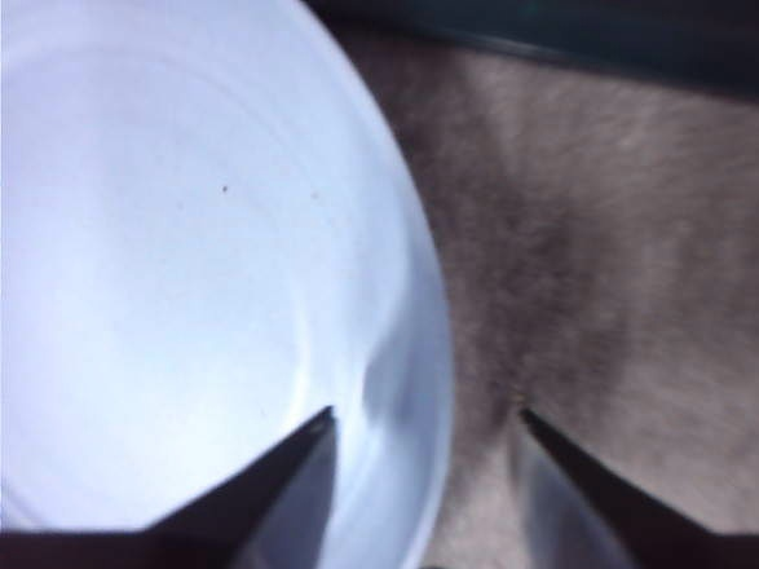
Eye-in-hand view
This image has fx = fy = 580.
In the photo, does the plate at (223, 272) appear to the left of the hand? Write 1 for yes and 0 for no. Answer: 1
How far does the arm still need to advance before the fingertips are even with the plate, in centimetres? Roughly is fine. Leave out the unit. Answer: 4
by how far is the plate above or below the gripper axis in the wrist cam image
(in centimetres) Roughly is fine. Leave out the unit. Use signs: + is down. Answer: -3
